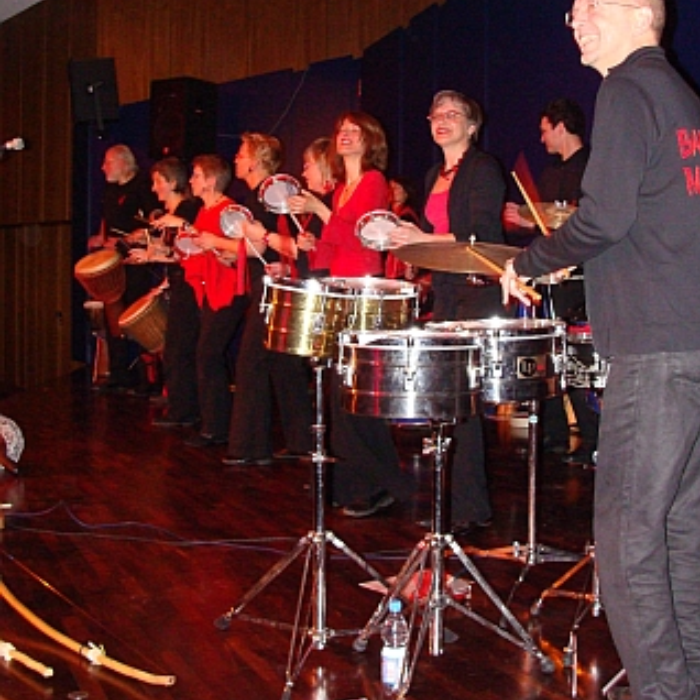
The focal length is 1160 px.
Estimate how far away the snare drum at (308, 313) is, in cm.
367.6
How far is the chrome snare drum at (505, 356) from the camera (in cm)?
325.2
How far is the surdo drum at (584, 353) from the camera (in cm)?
355.1
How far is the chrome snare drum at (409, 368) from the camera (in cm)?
307.8
